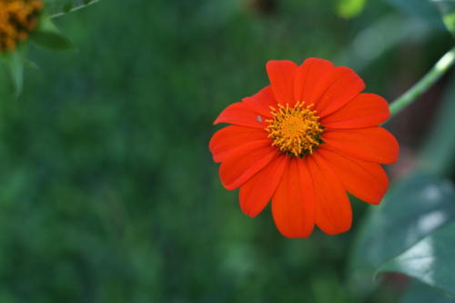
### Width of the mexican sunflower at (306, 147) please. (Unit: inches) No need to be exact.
roughly 3 inches

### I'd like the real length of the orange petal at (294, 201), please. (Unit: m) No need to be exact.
That's around 0.03 meters.

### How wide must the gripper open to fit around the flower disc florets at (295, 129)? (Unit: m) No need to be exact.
My estimate is 0.02 meters.

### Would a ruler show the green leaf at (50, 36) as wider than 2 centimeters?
No.

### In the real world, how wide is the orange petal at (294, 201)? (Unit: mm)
Something like 15 millimeters.

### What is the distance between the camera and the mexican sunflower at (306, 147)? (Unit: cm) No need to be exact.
31 centimeters from the camera.

